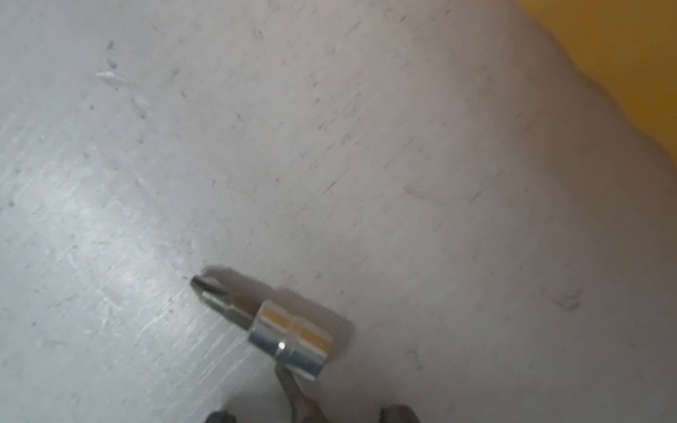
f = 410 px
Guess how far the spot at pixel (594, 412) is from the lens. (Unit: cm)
10.9 cm

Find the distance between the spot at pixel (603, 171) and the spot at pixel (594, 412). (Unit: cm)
5.2 cm

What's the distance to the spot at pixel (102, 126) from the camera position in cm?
8.2 cm

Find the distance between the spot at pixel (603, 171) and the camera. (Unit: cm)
10.1 cm

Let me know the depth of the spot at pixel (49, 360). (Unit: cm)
8.7 cm

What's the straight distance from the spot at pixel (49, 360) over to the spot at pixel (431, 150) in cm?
9.9 cm

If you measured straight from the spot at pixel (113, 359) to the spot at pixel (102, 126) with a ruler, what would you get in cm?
5.0 cm

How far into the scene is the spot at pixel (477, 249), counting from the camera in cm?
9.9 cm

